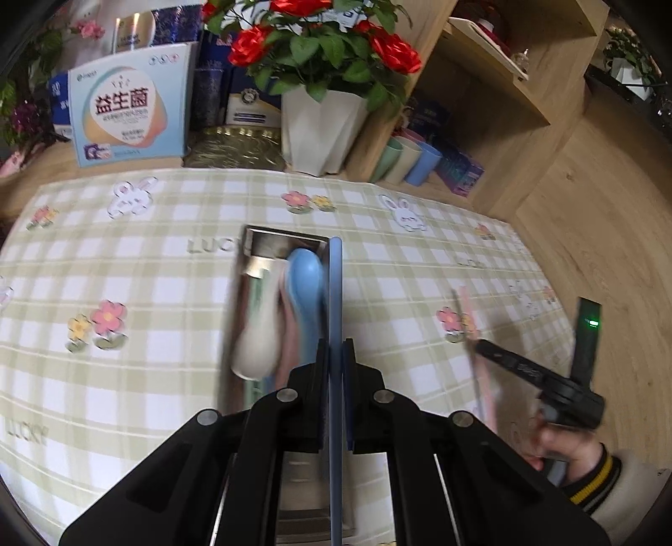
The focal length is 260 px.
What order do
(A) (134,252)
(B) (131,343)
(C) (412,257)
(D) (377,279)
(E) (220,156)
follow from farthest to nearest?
(E) (220,156) → (C) (412,257) → (D) (377,279) → (A) (134,252) → (B) (131,343)

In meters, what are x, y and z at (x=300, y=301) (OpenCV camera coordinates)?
(-0.032, 0.021, 0.244)

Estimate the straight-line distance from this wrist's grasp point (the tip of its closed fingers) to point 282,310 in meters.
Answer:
0.119

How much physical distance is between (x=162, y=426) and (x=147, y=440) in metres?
0.021

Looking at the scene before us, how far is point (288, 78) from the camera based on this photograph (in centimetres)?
28.6

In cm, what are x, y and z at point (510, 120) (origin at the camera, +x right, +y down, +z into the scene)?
(49.7, -44.6, 49.8)

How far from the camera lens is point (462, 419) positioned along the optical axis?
6.4 centimetres

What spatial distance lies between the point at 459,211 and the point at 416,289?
1.122ft

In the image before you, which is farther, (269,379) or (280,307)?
(280,307)

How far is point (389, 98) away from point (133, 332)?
16.76 inches

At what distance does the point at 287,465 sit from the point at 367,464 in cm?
7.3

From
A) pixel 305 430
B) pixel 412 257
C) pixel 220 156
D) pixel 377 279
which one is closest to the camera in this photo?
pixel 305 430

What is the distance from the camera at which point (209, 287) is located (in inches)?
9.71

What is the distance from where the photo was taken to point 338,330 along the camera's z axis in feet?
0.403

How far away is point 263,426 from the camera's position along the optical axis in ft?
0.206

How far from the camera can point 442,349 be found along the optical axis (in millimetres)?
293

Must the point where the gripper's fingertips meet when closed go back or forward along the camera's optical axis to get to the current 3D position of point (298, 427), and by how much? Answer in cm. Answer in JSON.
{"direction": "back", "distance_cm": 6.2}

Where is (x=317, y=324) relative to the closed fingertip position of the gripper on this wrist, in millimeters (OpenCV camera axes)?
(-15, 7, 102)

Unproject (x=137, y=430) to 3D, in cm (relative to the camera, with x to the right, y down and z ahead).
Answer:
(-16.4, 12.6, 14.0)

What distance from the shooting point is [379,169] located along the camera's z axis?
498 millimetres

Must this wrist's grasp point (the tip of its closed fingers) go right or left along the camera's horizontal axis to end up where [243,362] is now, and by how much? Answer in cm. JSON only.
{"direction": "left", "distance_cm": 7.2}

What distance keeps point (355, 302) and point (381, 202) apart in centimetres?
23.5

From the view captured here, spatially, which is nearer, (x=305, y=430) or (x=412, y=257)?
(x=305, y=430)

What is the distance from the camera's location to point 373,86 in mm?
279

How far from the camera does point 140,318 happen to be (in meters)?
0.199

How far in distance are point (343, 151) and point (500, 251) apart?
427mm

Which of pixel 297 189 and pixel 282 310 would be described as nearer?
pixel 282 310
